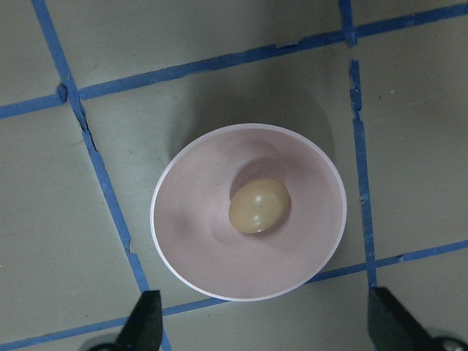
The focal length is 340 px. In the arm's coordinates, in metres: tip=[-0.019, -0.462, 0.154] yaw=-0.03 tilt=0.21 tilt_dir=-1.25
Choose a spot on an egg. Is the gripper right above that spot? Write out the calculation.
Egg: pixel (260, 202)
Where the gripper would land: (239, 194)
Gap right in the picture ~ 0.017 m
Gap up in the picture ~ -0.005 m
Picture right, in the arm's axes = (cos(yaw), sin(yaw)) = (cos(-0.03), sin(-0.03)) = (1.000, -0.030)
Picture up, in the arm's axes = (-sin(yaw), cos(yaw)) = (0.030, 1.000)
Move = gap right * picture right + gap up * picture up = 0.017 * (1.000, -0.030) + (-0.005) * (0.030, 1.000) = (0.017, -0.006) m
Goal = tip + move = (-0.019, -0.462) + (0.017, -0.006) = (-0.002, -0.468) m
Distance to move = sqrt(0.017**2 + (-0.006)**2) = 0.018 m
Lined up (within 0.02 m)? 0.018 < 0.02, so yes
